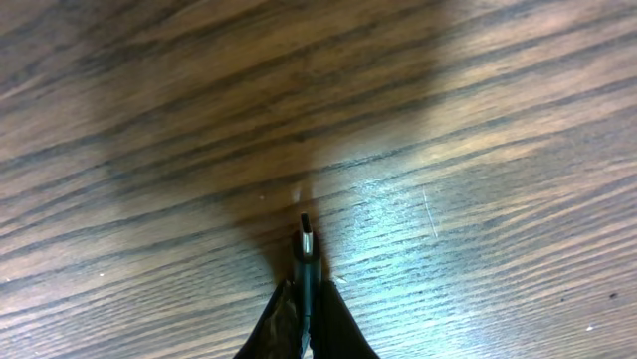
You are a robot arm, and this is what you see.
point (168, 170) camera range (centimetres) = 7
3D dist point (435, 220) to point (186, 120) (centimetres) = 7
sensor-to-point (435, 220) distance (centimetres) = 9
depth offset point (226, 283) relative to point (186, 120) (centimetres) = 3
distance from camera to point (24, 271) (centimetres) = 9
camera range to point (484, 197) (centimetres) = 8
range point (24, 271) to point (484, 197) (centimetres) = 13
